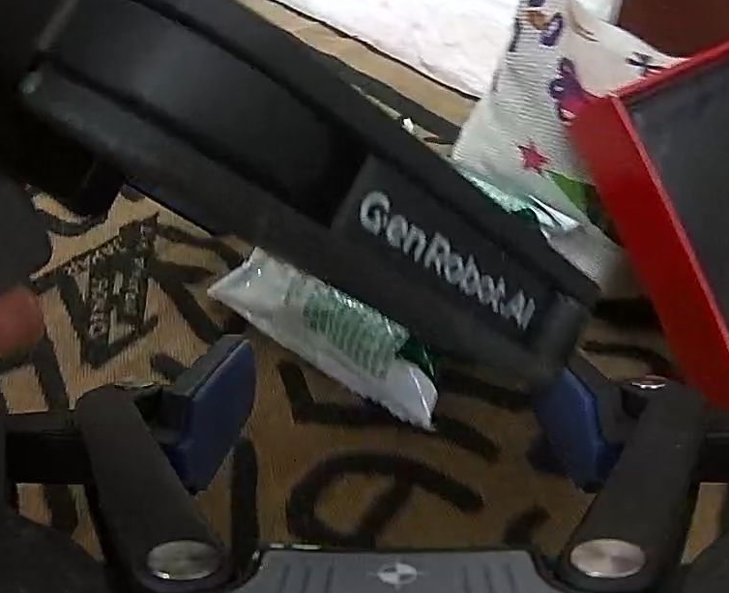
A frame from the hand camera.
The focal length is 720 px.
> Need the closer of the point at (664, 92) and the point at (131, 305) to the camera.
point at (664, 92)
> Need the closer of the point at (575, 192) and the point at (81, 265) to the camera.
point at (575, 192)
> Need the closer of the point at (626, 293) and the point at (414, 504) to the camera.
point at (414, 504)
> please estimate depth for the point at (622, 213)
(Unit: metres) Leave out the unit.
0.155
> Determine the distance from the point at (131, 305) to the point at (664, 92). (Unit: metres) Leave out the unit.
0.153
